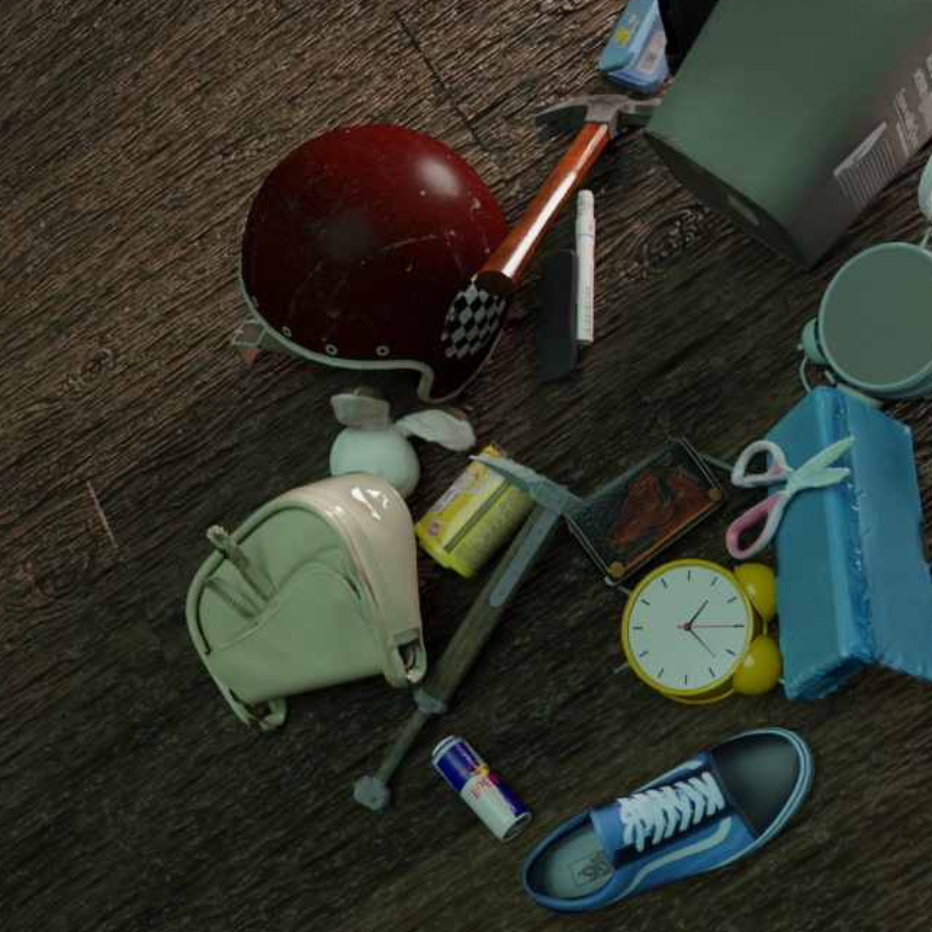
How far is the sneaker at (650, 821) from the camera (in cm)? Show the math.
Edge pixels: (530, 896), (812, 753)
True size across the view ≈ 23.9 cm
Apparent size = √((812 − 530)² + (896 − 753)²) = 316 px
Focal length ≈ 1330 px
Depth = focal length × true size ÷ apparent size = 1330 × 23.9 ÷ 316 = 100.6 cm
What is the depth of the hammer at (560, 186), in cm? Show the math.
Edge pixels: (626, 95), (477, 285)
True size across the view ≈ 20.4 cm
Apparent size = √((626 − 477)² + (285 − 95)²) = 241 px
Depth = focal length × true size ÷ apparent size = 1330 × 20.4 ÷ 241 = 112.6 cm
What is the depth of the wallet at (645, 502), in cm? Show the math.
Edge pixels: (585, 552), (712, 466)
True size across the view ≈ 12.6 cm
Apparent size = √((712 − 585)² + (552 − 466)²) = 153 px
Depth = focal length × true size ÷ apparent size = 1330 × 12.6 ÷ 153 = 109.5 cm
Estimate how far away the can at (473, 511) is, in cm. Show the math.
Edge pixels: (506, 480), (434, 560)
True size across the view ≈ 9.2 cm
Apparent size = √((506 − 434)² + (560 − 480)²) = 108 px
Depth = focal length × true size ÷ apparent size = 1330 × 9.2 ÷ 108 = 113.3 cm
